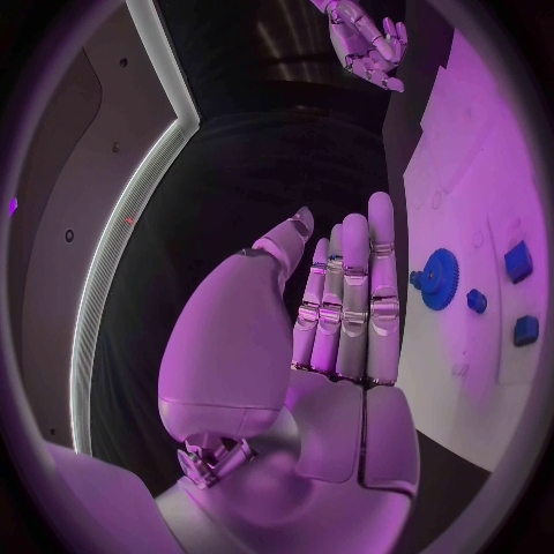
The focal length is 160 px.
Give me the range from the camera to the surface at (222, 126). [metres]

1.069 metres

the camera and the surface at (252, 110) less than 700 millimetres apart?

no

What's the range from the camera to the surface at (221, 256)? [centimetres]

67.7 centimetres

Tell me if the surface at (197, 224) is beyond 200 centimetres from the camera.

no

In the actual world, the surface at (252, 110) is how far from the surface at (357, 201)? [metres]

1.074 metres

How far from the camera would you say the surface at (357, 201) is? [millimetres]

634 millimetres

